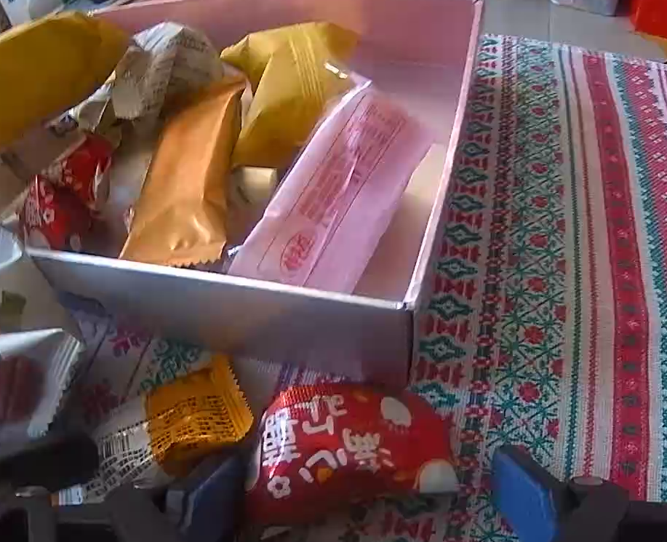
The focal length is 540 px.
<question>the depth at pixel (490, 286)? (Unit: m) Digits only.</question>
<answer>0.194</answer>
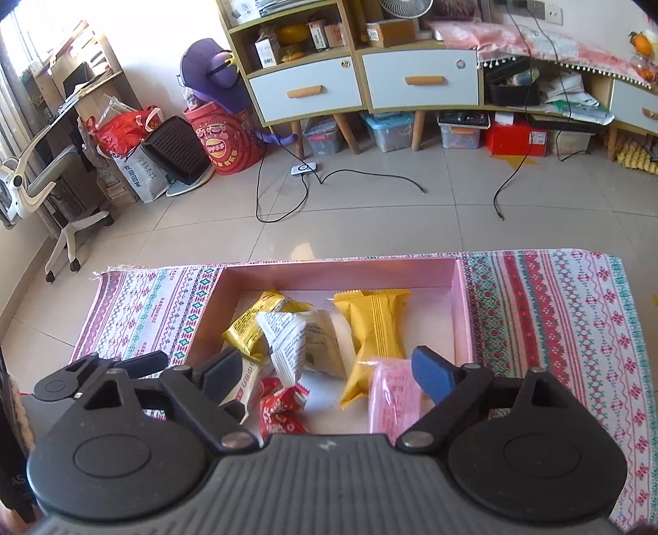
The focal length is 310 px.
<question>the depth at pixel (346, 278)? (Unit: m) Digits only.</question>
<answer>0.312</answer>
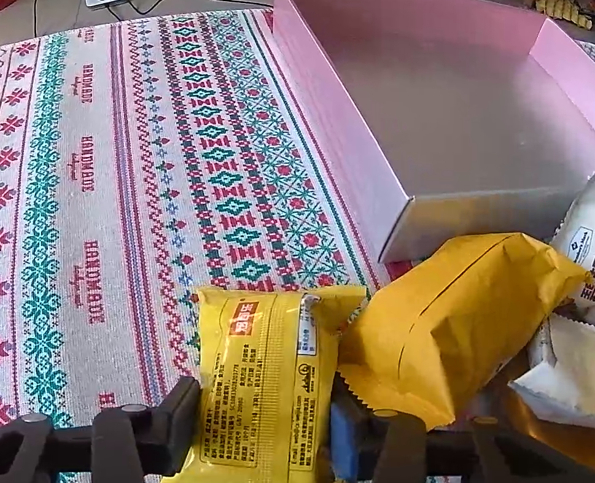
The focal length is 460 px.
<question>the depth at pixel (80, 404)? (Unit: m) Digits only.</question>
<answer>0.150</answer>
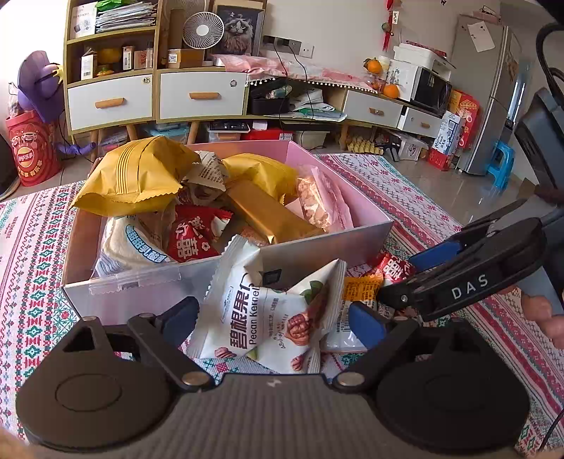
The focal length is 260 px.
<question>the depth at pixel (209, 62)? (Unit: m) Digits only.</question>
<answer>0.940</answer>
